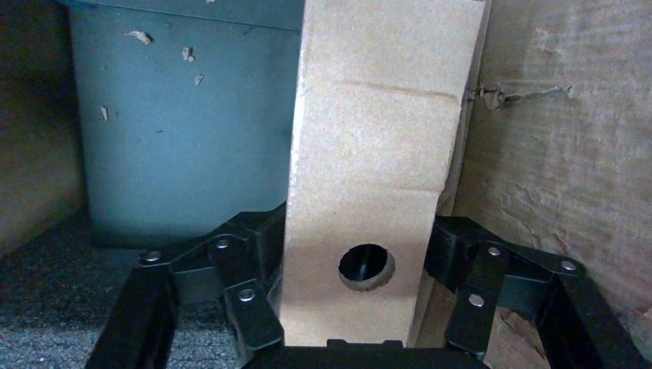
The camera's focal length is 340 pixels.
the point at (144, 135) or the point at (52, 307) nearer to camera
The point at (52, 307).
